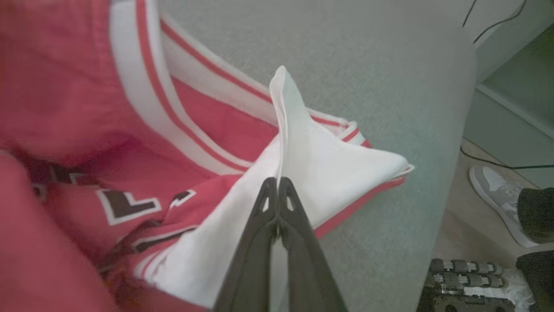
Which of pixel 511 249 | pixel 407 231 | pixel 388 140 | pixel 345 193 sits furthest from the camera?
pixel 511 249

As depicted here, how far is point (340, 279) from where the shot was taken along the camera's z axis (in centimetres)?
14.9

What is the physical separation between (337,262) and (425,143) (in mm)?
163

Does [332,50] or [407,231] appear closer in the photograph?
[407,231]

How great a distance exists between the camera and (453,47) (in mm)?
328

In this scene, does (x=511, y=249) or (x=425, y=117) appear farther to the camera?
(x=511, y=249)

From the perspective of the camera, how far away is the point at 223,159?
12.9 centimetres

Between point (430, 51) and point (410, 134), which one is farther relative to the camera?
point (430, 51)

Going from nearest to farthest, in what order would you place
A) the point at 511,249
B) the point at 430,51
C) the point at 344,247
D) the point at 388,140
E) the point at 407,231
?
1. the point at 344,247
2. the point at 407,231
3. the point at 388,140
4. the point at 430,51
5. the point at 511,249

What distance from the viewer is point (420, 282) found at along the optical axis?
175mm

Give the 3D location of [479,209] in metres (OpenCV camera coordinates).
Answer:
(0.534, 0.116, 0.538)

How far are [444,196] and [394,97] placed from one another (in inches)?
4.66

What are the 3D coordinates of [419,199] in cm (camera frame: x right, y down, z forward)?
(13.5, 3.3, 19.8)

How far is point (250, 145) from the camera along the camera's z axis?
5.50 inches

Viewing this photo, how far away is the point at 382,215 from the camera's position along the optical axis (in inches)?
7.03

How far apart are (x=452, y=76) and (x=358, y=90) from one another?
0.580 ft

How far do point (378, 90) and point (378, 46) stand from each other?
0.085m

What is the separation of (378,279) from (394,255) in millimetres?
26

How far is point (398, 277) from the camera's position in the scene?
0.546 ft

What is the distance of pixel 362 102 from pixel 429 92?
0.109 meters

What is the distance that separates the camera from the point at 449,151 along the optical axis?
0.228 metres

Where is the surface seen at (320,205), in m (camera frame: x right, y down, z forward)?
(0.025, 0.023, 0.123)

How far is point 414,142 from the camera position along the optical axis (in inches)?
8.57
